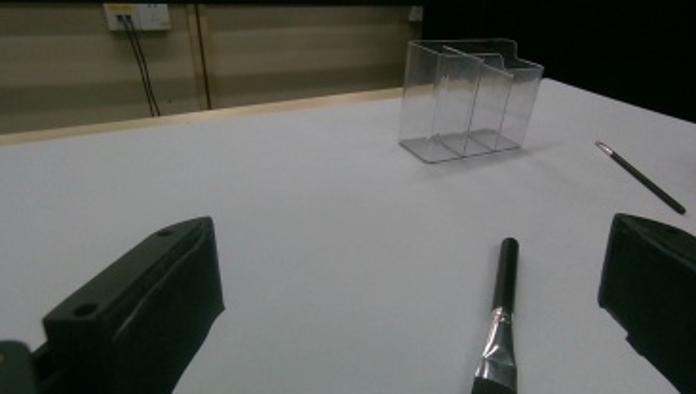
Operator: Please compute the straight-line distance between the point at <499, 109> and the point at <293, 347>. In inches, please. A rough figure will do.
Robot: About 12 in.
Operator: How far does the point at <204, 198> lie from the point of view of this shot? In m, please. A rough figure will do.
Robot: About 0.32 m.
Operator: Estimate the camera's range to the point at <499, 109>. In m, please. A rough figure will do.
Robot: About 0.39 m.
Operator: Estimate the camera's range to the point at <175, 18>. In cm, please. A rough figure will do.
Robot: About 135 cm.
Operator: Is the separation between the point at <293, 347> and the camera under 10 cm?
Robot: No.
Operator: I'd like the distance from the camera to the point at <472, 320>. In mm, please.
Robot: About 220 mm.
